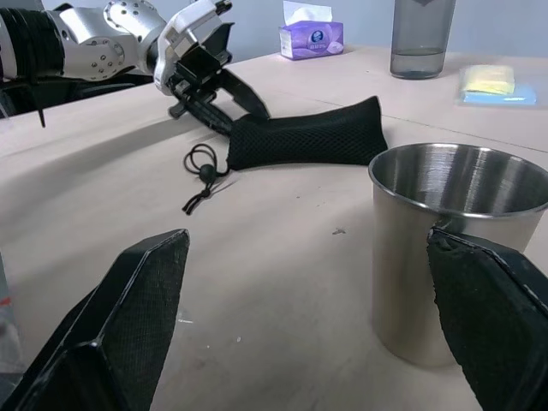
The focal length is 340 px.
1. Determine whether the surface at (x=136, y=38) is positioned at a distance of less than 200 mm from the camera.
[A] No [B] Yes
A
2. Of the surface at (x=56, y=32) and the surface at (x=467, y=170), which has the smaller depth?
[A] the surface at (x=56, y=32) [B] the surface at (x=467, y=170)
B
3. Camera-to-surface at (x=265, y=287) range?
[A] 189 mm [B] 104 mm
A
